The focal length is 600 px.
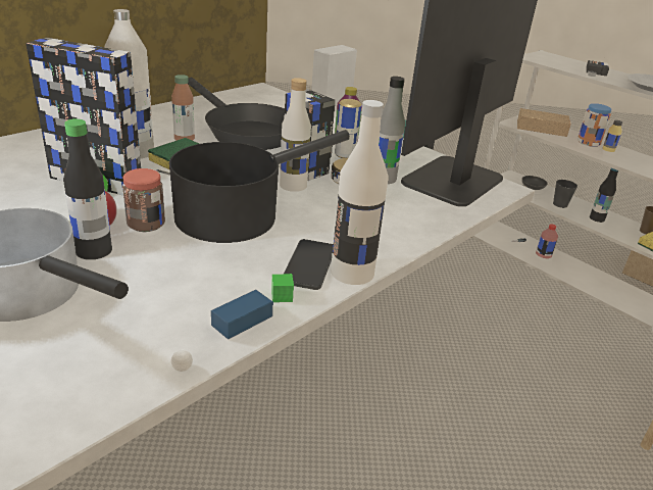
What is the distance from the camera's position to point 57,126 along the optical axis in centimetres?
117.9

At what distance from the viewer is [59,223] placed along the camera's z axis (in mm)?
953

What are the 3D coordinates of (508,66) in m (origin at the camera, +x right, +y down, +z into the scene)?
(0.421, -0.412, 1.391)

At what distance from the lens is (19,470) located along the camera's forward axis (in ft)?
2.170

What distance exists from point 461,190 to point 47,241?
84.2 centimetres

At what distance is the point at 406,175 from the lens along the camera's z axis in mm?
1382

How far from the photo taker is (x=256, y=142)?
1434 millimetres

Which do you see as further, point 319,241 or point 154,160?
point 154,160

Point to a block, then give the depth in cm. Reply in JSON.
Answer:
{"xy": [242, 313], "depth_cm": 87.3}

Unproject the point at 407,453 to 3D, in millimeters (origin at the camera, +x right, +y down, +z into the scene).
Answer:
(228, 586, 1691)

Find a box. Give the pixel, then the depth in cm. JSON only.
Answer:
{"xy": [90, 98], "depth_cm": 112.3}

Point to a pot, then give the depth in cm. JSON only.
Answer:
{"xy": [231, 203], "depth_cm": 105.0}

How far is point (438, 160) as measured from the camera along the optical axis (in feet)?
4.816

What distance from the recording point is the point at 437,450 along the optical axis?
170.8 cm

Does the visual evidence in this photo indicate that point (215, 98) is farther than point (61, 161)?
Yes

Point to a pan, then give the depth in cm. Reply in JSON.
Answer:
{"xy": [243, 120], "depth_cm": 160.9}

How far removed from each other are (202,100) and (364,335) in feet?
3.151

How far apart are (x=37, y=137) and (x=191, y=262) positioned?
0.666 metres

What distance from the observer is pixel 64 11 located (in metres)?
1.398

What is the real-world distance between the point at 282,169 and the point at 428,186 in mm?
328

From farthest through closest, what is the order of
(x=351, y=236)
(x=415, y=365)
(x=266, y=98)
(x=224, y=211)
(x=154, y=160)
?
(x=415, y=365) > (x=266, y=98) > (x=154, y=160) > (x=224, y=211) > (x=351, y=236)
